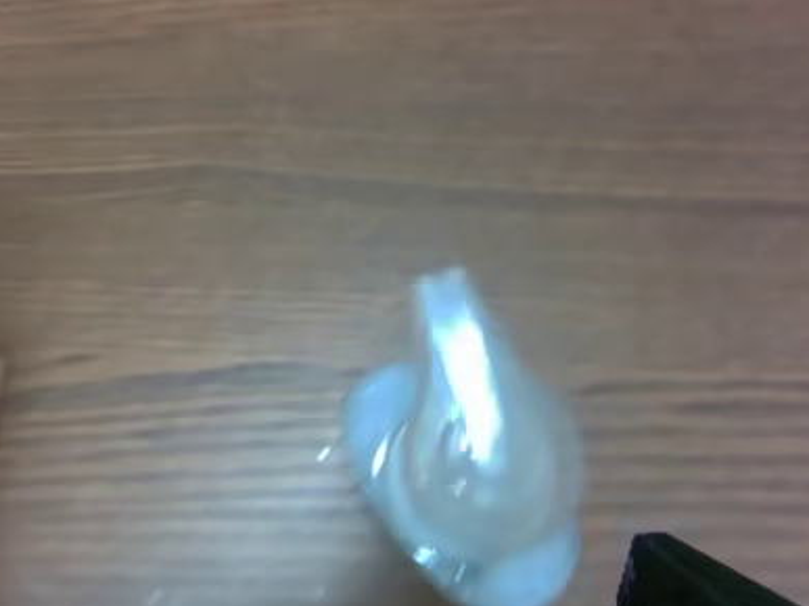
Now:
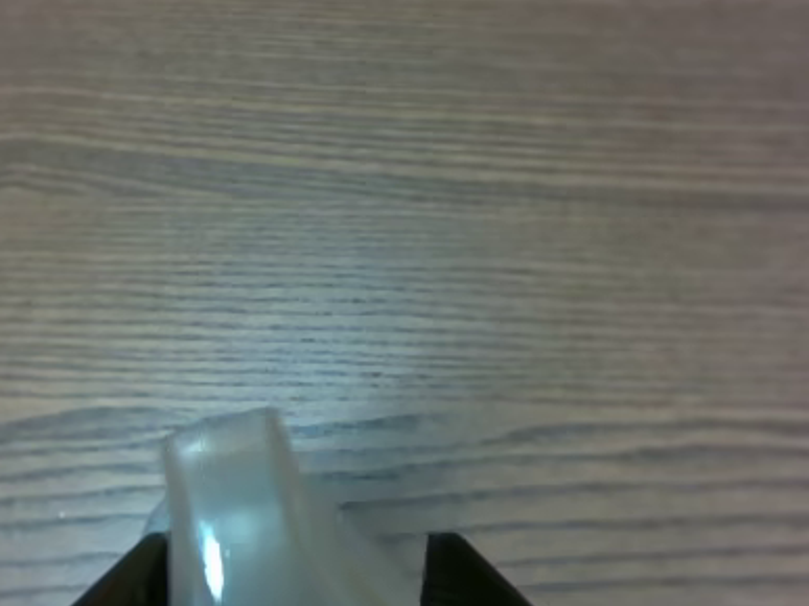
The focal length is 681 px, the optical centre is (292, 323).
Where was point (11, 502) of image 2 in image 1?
[200, 429]
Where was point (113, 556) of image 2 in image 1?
[278, 469]
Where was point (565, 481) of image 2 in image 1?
[632, 425]
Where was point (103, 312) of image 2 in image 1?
[267, 291]
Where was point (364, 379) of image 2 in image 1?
hidden
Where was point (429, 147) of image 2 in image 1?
[520, 166]
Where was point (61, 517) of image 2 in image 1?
[238, 441]
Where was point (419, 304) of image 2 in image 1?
[512, 287]
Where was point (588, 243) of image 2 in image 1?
[651, 241]
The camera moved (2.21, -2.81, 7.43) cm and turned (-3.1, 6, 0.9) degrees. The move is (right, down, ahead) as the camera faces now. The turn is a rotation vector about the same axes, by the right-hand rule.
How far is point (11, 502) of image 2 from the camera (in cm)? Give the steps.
In image 1: (200, 429)
Lens distortion: small
Without the rotation = (200, 429) rotated by (3.1, -6, -0.9) degrees = (128, 395)
Shift in x = 128 - 11 = 117 px
Pixels from centre = 128 - 292 = -164 px
Depth = (focal length × move right - pixels from centre × move ahead) / shift = (681 × 2.21 - (-164) × 7.43) / 117 = (1505.01 - (-1218.52)) / 117 = 2723.53 / 117 = 23.3 cm
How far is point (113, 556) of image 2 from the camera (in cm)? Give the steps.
In image 1: (278, 469)
Lens distortion: small
Without the rotation = (278, 469) rotated by (3.1, -6, -0.9) degrees = (209, 433)
Shift in y = 433 - 556 = -123 px
Pixels from centre = 433 - 323 = 110 px
Depth = (focal length × move down - pixels from centre × move ahead) / shift = (681 × (-2.81) - 110 × 7.43) / (-123) = (-1913.61 - 817.3) / (-123) = -2730.91 / (-123) = 22.2 cm
